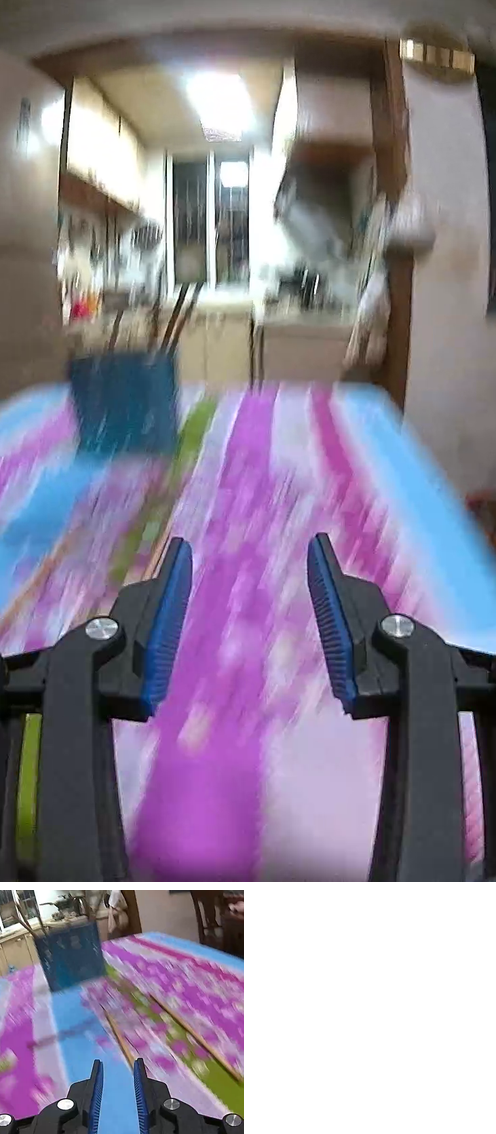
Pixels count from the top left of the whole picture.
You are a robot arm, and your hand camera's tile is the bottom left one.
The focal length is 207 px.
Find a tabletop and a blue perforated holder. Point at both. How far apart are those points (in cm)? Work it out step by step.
Tabletop: at (234, 997), depth ≈ 32.4 cm
Blue perforated holder: at (70, 957), depth ≈ 45.0 cm
Difference across the image ≈ 32.9 cm
Depth difference = 45.0 - 32.4 = 12.6 cm
Total distance = sqrt(difference across the image^2 + depth difference^2) = sqrt(32.9^2 + 12.6^2) = 35.2 cm
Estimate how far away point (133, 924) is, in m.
1.668
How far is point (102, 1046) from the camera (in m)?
0.284
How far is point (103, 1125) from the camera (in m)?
0.181
